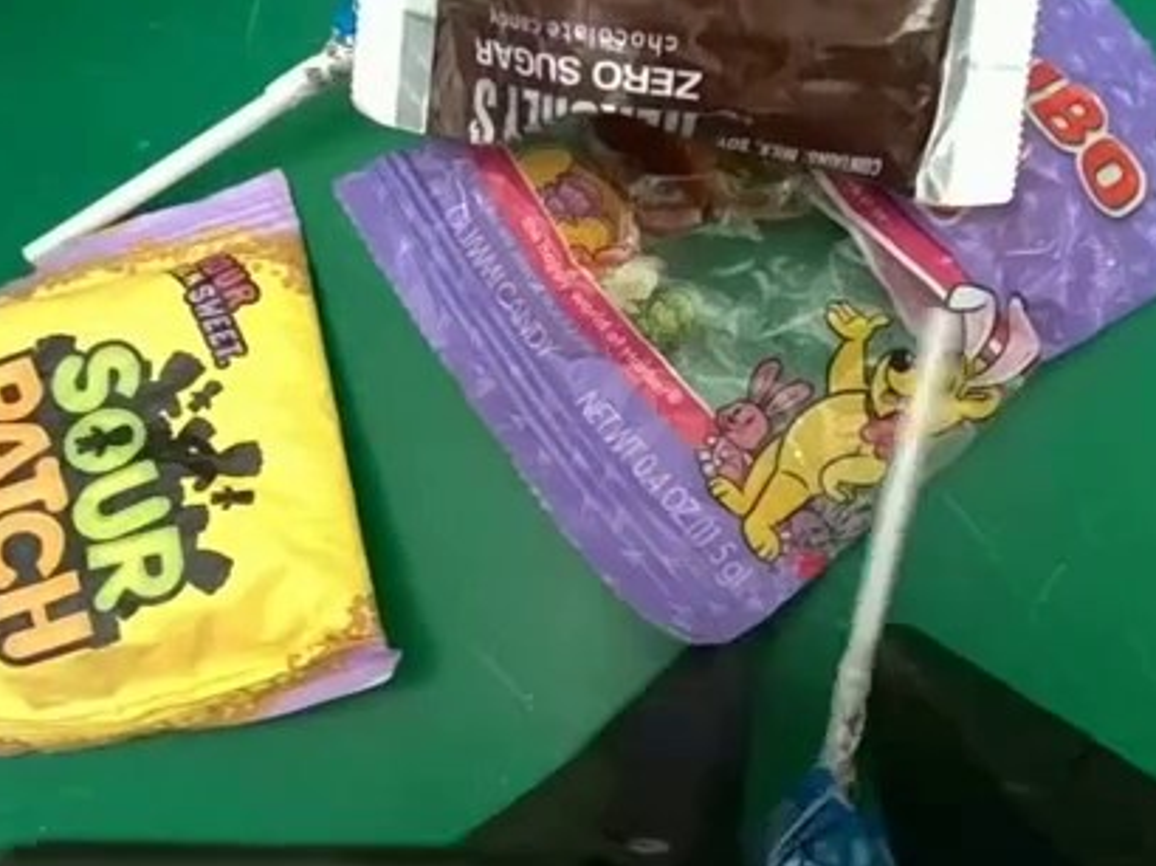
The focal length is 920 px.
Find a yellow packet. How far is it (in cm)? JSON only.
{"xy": [80, 554], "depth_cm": 10.4}
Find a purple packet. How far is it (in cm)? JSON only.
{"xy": [663, 317], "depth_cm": 11.1}
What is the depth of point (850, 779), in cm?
10.1
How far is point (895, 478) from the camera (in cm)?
10.7
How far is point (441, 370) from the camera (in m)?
0.119
